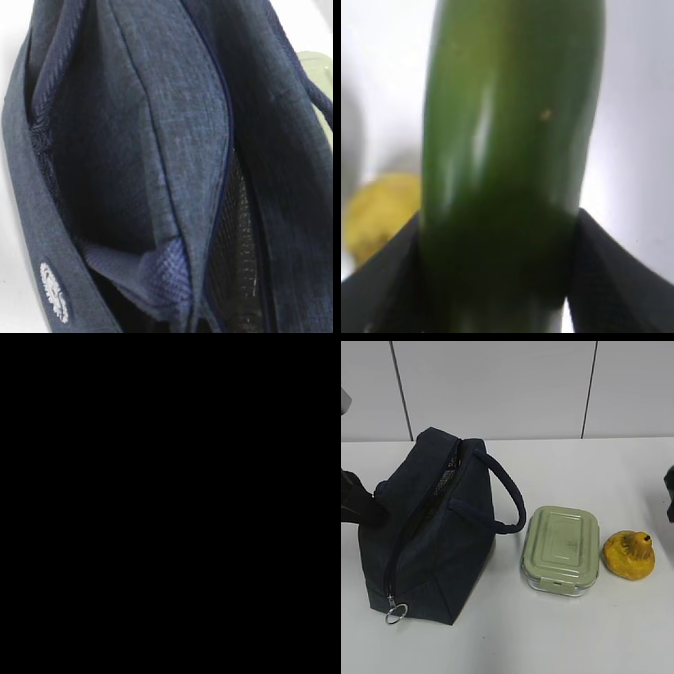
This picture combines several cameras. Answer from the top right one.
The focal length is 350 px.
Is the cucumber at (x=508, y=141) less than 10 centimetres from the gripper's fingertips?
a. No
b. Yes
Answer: b. Yes
